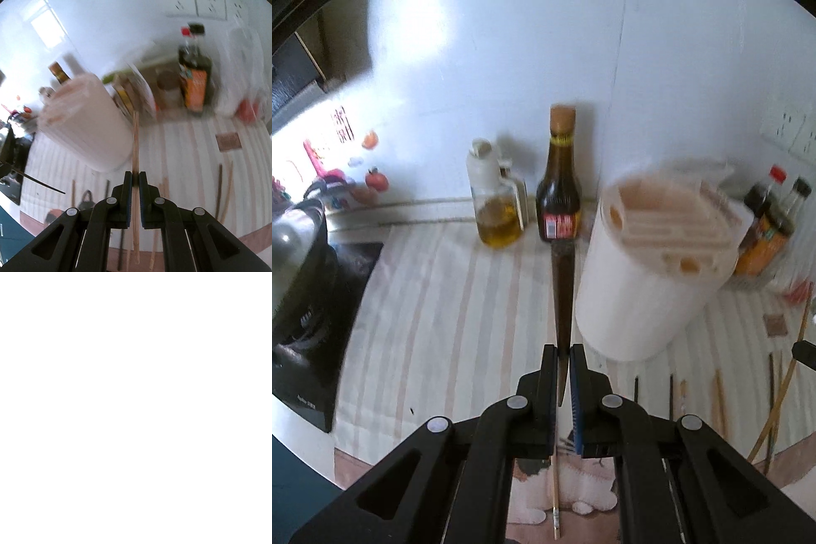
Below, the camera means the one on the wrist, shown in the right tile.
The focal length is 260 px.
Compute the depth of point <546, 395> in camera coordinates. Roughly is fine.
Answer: 8 centimetres
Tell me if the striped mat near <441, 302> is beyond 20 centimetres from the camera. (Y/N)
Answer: Y
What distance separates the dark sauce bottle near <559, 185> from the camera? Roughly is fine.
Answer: 35 centimetres
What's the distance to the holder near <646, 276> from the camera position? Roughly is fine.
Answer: 19 centimetres
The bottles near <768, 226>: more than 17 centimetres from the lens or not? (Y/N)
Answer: Y
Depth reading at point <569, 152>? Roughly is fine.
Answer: 32 centimetres
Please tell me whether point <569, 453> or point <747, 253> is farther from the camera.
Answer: point <747, 253>
